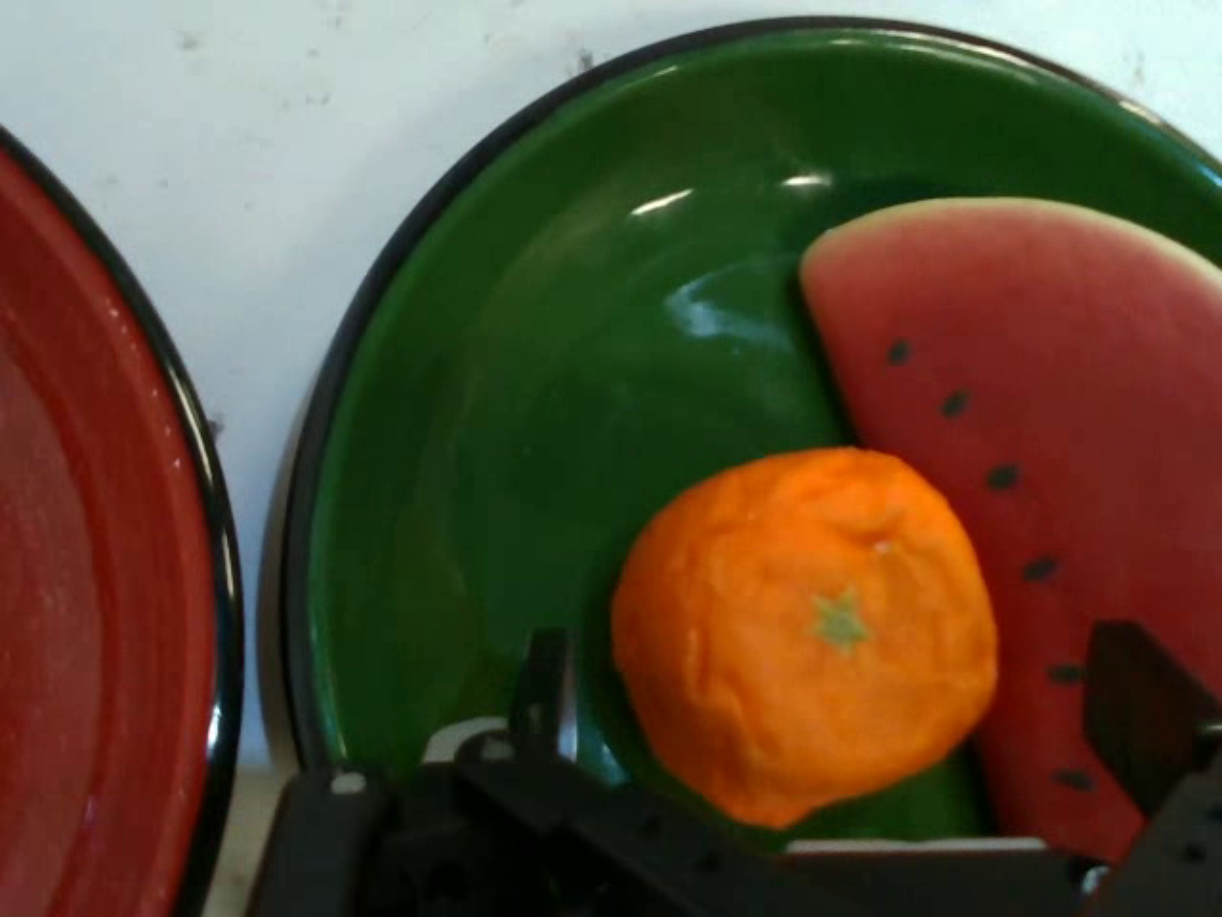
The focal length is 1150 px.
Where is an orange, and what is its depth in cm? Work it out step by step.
Pixel: (804, 631)
Edge pixels: (631, 698), (975, 560)
Apparent size = √((975 - 631)² + (698 - 560)²) = 371 px
Actual size ≈ 6.1 cm
Distance from the camera = focal length × actual size / apparent size = 1150 × 6.1 / 371 = 18.9 cm
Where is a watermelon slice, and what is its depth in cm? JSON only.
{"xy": [1024, 348], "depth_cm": 22.0}
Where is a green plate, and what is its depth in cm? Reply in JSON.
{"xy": [579, 335], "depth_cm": 23.4}
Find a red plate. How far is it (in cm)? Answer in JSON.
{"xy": [121, 640], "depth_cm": 18.9}
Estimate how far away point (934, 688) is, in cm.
18.0
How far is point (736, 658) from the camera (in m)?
0.179
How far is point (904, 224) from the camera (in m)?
0.235
